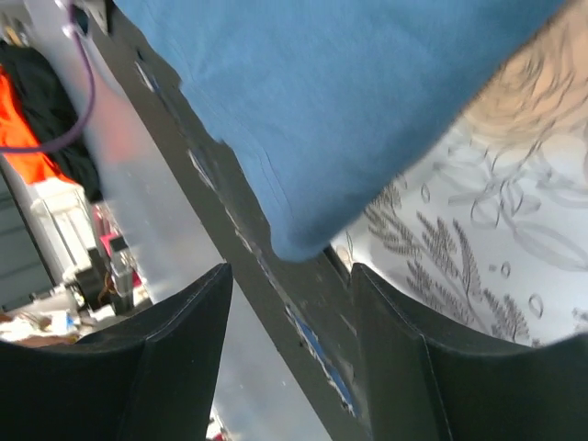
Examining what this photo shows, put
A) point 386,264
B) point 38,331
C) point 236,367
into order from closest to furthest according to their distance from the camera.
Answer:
point 386,264
point 236,367
point 38,331

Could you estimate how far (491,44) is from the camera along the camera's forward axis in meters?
0.09

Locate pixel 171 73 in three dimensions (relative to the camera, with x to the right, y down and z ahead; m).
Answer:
(-0.085, -0.104, 0.247)

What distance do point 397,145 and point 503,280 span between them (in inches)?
2.15

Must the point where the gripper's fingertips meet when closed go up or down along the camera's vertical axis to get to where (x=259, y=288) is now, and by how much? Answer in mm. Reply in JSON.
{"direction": "down", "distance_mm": 27}

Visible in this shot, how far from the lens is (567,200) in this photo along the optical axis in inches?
3.61

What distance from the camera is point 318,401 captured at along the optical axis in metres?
0.25

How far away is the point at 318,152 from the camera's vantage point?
146mm

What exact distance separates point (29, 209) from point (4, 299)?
49.7 centimetres

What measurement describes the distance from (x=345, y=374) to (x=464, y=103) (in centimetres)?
16.9

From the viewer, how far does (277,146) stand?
16.6cm

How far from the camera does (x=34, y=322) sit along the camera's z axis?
722mm

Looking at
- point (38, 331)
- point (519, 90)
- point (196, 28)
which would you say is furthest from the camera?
point (38, 331)

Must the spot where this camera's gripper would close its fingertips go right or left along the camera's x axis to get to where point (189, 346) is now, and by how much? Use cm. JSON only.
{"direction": "left", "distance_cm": 2.5}

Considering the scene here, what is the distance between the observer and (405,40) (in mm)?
105

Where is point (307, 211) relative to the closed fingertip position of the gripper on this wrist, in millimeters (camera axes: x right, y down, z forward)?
(7, -25, 7)

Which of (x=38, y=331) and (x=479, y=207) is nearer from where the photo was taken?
(x=479, y=207)

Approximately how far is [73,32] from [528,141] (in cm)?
45.4

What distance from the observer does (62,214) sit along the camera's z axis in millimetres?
2052

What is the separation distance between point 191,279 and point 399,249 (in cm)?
30.0

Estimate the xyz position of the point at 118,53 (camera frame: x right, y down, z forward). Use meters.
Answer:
(-0.152, -0.148, 0.310)

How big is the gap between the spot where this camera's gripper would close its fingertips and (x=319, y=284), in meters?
0.06

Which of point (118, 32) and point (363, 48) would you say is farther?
point (118, 32)

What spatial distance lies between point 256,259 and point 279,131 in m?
0.11

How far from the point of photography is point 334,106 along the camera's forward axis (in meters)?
0.13

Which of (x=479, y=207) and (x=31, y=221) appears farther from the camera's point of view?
(x=31, y=221)

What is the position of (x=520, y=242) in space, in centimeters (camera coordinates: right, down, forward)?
(6.6, 0.5, 10.5)
